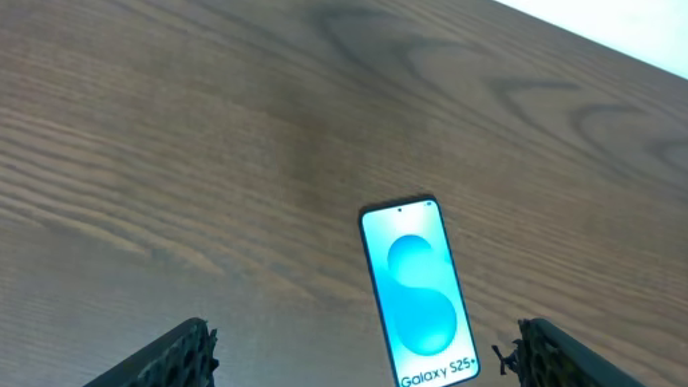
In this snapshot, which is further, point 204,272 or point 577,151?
point 577,151

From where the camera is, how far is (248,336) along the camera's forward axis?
13.47 inches

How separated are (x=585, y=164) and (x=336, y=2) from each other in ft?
0.992

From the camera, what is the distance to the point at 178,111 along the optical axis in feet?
1.210

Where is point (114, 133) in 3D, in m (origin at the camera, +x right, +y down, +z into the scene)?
(-0.184, -0.048, 0.355)

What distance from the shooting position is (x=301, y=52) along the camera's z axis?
403 mm

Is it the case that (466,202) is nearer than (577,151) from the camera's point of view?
Yes

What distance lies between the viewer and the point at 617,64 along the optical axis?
480 mm

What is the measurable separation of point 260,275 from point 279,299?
0.025m

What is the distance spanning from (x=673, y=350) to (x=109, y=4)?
0.617 meters

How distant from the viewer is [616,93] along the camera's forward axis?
1.544ft

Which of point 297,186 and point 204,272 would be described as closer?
point 204,272

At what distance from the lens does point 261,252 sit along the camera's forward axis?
0.358 metres

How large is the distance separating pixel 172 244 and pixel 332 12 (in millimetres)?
258

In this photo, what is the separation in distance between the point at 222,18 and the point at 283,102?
95 millimetres

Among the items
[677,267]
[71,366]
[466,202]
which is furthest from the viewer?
[677,267]

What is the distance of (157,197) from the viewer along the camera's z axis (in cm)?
35.1

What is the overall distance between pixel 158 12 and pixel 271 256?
235mm

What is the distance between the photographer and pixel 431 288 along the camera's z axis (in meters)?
0.370

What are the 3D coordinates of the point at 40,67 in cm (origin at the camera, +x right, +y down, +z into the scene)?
(-24.3, -10.1, 35.4)

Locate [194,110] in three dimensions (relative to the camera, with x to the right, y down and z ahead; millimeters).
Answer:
(-126, -70, 372)

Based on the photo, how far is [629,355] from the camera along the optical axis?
1.326 feet

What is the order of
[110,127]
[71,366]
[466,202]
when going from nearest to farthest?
[71,366] < [110,127] < [466,202]
